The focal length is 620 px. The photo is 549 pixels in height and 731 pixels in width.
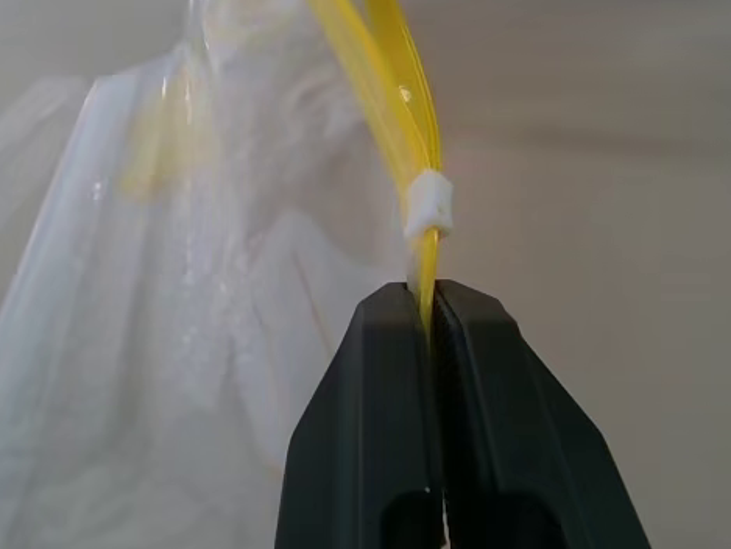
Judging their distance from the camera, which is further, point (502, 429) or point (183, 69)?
point (183, 69)

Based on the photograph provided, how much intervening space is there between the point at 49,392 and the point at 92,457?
2.6 cm

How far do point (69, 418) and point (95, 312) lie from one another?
32 mm

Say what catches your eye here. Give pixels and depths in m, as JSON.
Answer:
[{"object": "small white slider", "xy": [430, 203], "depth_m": 0.092}]

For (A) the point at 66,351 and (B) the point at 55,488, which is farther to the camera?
(A) the point at 66,351

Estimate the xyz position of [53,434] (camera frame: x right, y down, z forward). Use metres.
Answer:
(-0.074, 0.038, 0.147)

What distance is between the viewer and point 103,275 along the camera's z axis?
0.180m

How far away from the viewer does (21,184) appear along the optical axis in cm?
21.9

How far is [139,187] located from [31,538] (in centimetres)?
11.1

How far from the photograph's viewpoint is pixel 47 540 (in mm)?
130

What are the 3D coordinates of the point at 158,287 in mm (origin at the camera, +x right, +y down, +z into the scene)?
(-58, 4, 172)

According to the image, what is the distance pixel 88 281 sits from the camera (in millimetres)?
179

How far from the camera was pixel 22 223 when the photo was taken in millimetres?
204

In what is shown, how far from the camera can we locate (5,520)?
0.441 feet

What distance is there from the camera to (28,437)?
0.484 feet

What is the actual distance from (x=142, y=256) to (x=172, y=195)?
0.081ft

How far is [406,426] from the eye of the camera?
0.211 ft

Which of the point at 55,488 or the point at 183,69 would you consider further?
the point at 183,69
